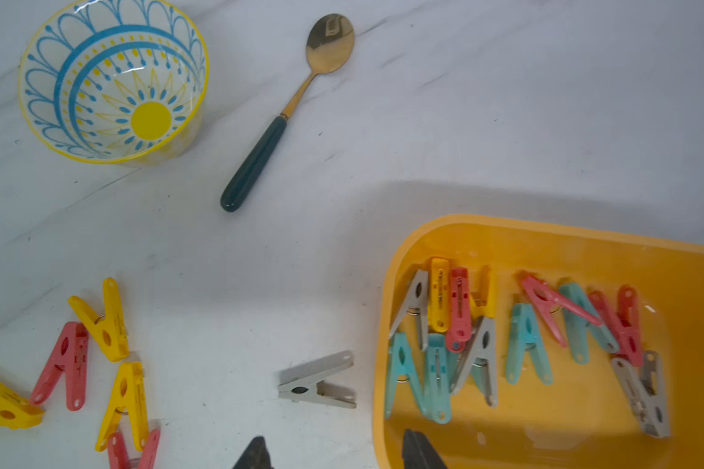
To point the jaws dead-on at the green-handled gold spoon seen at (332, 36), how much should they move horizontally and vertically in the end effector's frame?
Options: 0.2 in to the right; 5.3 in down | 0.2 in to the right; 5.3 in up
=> 0.2 in to the right; 5.3 in up
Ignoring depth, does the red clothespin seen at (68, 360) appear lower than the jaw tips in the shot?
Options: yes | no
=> no
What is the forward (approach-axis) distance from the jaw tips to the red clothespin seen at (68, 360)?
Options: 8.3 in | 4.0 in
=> 4.0 in
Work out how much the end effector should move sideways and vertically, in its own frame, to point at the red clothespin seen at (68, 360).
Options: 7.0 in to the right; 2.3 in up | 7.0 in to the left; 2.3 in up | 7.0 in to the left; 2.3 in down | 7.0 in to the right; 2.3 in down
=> 7.0 in to the left; 2.3 in down
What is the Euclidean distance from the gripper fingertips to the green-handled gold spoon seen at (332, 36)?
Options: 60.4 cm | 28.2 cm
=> 28.2 cm
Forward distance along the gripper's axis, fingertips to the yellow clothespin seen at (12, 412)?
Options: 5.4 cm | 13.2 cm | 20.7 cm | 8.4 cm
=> 8.4 cm
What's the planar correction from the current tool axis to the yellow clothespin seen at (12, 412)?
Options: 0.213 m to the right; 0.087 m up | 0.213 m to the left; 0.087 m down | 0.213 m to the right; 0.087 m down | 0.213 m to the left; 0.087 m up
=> 0.213 m to the left; 0.087 m down
